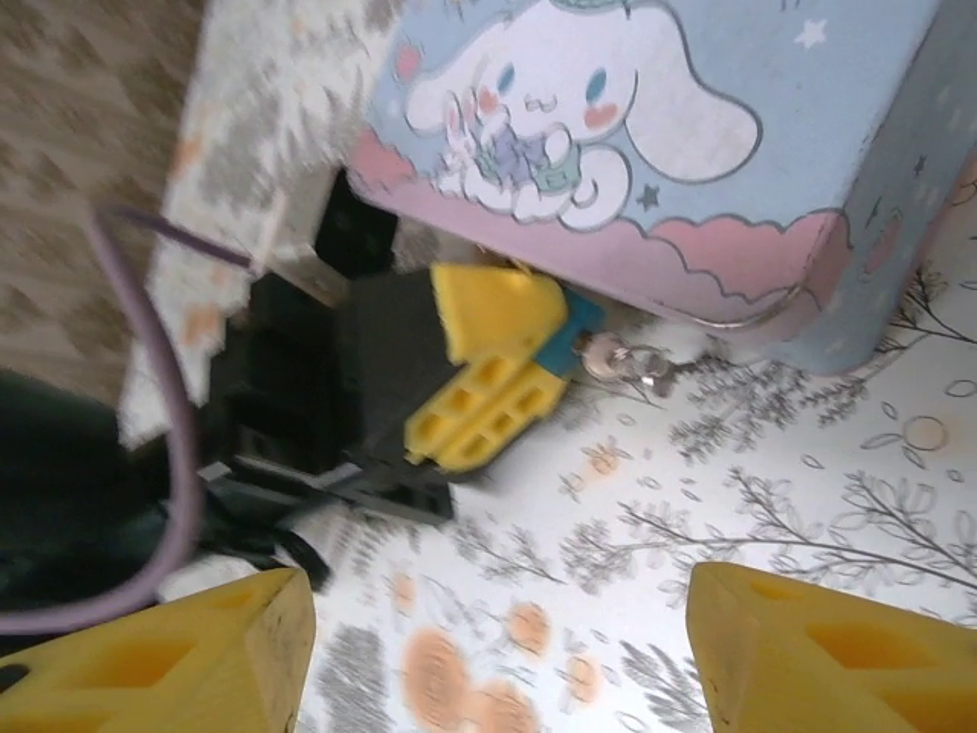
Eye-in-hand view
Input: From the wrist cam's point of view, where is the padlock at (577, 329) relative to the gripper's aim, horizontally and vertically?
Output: Right by 25 mm; up by 7 mm
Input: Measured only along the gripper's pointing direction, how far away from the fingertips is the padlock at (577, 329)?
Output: 95 mm
